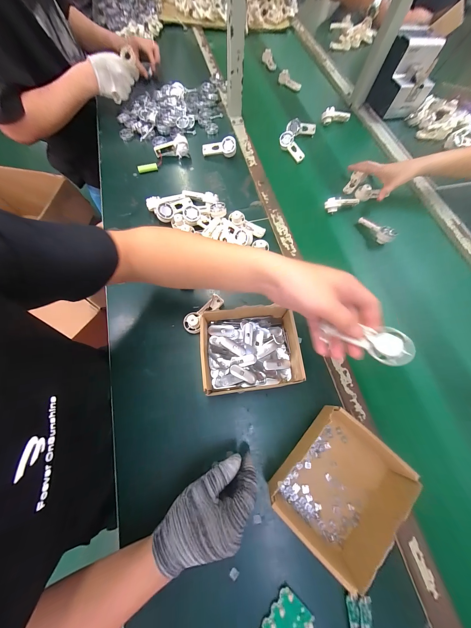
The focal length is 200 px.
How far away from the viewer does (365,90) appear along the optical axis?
0.670m

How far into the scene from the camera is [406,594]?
0.921 ft

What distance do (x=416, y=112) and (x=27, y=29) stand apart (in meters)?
1.045

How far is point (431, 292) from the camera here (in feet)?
1.601

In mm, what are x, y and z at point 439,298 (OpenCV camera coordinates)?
(494, -38, 484)

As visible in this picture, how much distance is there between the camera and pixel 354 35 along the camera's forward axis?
2.744 feet

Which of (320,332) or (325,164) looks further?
(325,164)

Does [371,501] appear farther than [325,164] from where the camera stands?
No

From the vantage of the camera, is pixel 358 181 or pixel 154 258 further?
pixel 358 181

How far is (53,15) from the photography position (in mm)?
492

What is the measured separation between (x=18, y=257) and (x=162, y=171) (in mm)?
494

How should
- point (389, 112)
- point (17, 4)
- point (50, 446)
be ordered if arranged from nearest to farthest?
point (50, 446), point (17, 4), point (389, 112)

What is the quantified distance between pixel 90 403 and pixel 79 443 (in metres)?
0.055

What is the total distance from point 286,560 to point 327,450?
15.8cm

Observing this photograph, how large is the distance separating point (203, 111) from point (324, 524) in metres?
1.001

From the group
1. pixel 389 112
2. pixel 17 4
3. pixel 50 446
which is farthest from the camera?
pixel 389 112

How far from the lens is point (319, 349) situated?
0.886 ft

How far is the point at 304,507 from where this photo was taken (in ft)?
1.003

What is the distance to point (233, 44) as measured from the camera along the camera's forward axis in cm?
50.0

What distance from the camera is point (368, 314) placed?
0.257 m

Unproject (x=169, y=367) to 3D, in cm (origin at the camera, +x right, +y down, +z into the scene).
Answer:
(-12.6, 10.2, 37.9)

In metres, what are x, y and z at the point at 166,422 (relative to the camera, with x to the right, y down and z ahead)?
(-0.119, 0.186, 0.343)

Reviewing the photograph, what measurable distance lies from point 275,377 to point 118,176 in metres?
0.628
